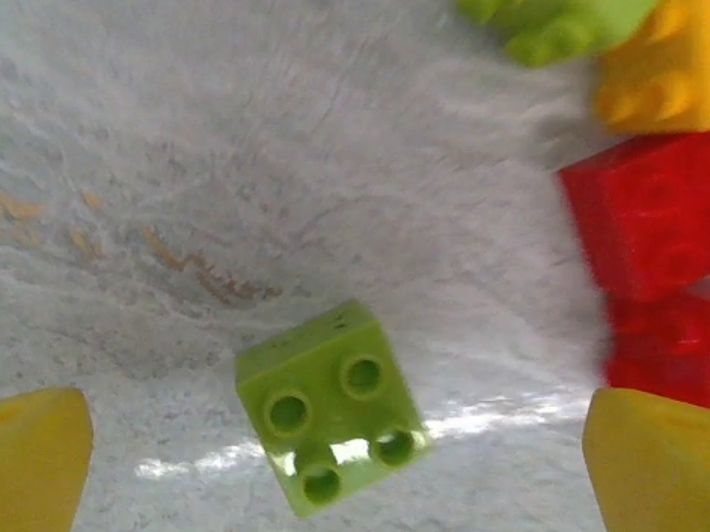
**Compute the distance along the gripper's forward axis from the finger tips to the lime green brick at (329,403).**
2.1 cm.

